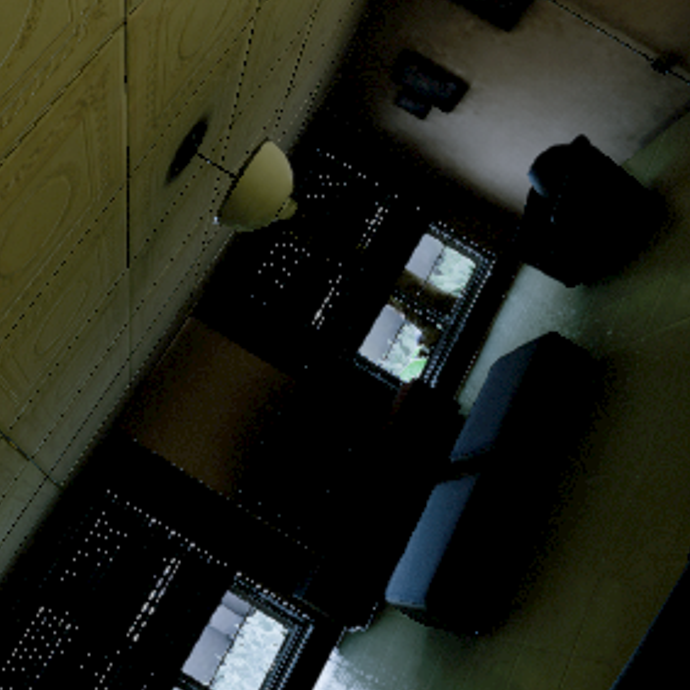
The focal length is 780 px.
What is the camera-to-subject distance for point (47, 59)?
1.73m

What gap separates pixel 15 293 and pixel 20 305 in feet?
0.44

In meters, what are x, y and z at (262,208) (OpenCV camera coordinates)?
(-0.38, -0.63, 3.47)

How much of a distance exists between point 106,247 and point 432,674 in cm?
355

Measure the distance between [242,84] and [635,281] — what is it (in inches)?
129

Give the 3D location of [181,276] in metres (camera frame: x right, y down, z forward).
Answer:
(-1.26, -0.54, 5.82)

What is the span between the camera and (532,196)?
6716 millimetres

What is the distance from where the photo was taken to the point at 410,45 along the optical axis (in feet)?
24.2

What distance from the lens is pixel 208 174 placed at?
443cm

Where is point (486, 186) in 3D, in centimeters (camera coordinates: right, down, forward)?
(156, -182, 879)

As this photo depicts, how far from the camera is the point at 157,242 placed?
420cm

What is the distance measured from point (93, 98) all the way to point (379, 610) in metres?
5.66

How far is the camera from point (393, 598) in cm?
550

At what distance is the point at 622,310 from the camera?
5.62m

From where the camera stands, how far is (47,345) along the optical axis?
10.8ft

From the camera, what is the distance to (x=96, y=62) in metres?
2.00

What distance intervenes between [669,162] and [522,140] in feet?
5.84
